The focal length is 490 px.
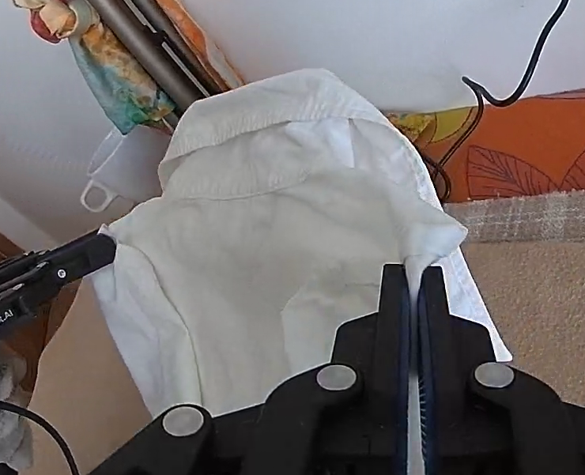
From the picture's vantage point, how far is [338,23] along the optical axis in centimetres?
29.8

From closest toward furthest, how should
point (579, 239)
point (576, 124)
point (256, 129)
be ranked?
point (256, 129)
point (579, 239)
point (576, 124)

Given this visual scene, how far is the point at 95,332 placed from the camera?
0.493 meters

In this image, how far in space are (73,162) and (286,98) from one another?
72.4 cm

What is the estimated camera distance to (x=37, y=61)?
0.520 m

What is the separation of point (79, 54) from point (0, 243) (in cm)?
158.3

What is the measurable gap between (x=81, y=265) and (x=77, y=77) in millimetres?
332

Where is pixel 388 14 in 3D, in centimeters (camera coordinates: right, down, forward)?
(5.6, -13.8, 27.4)

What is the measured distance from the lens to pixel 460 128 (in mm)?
310

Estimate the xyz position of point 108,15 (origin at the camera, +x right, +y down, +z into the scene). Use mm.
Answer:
(-135, -144, 296)

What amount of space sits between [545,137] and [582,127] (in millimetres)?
24

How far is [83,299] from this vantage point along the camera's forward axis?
0.562m

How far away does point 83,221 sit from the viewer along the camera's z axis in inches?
46.45

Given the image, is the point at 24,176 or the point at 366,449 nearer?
the point at 366,449

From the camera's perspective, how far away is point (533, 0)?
0.726 ft

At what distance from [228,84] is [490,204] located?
196 mm

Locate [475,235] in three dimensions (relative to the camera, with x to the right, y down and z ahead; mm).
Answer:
(100, 0, 255)

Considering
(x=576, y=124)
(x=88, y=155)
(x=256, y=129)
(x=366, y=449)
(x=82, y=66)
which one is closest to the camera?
(x=366, y=449)

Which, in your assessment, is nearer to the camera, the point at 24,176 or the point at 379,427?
the point at 379,427

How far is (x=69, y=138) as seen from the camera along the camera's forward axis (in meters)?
0.702

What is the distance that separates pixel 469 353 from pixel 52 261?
253 mm

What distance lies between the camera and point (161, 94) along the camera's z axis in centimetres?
34.5

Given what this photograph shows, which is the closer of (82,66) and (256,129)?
(256,129)
